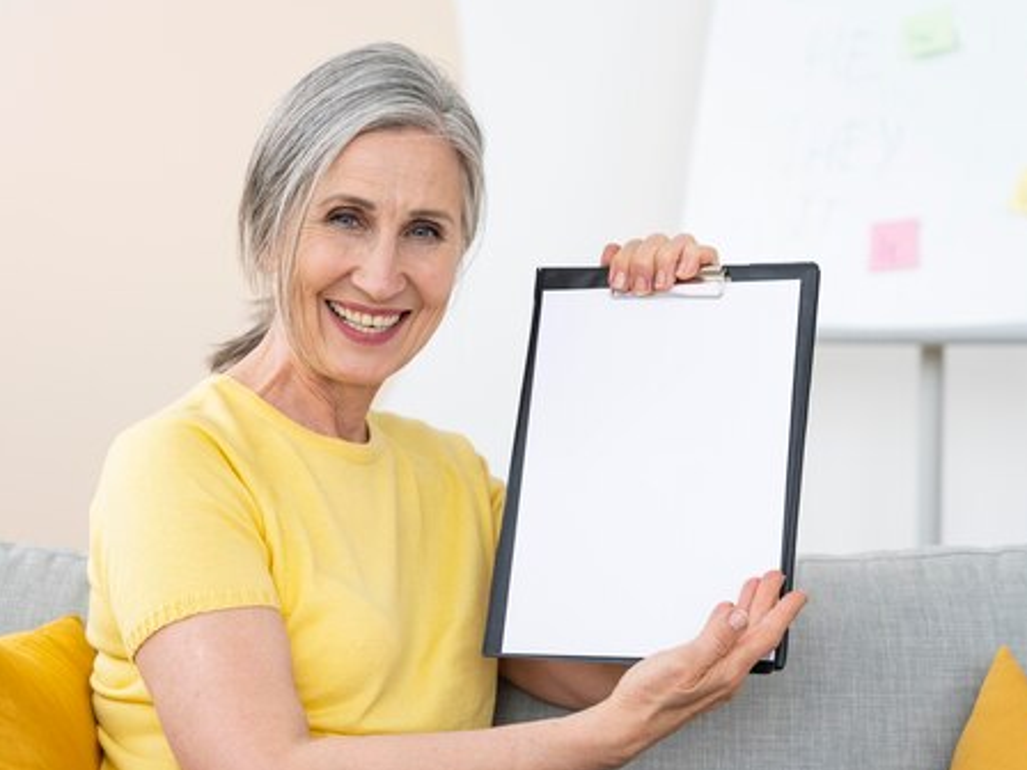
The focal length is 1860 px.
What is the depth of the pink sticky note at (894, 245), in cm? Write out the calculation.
Edges: (894, 220), (894, 271)
Real size ≈ 8.6 cm
Size in pixels = 271 − 220 = 51 px
Depth = focal length × real size / size in pixels = 1860 × 8.6 / 51 = 313.6 cm
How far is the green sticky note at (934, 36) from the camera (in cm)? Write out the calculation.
Edges: (902, 33), (958, 33)
Real size ≈ 9.3 cm
Size in pixels = 958 − 902 = 56 px
Depth = focal length × real size / size in pixels = 1860 × 9.3 / 56 = 308.9 cm
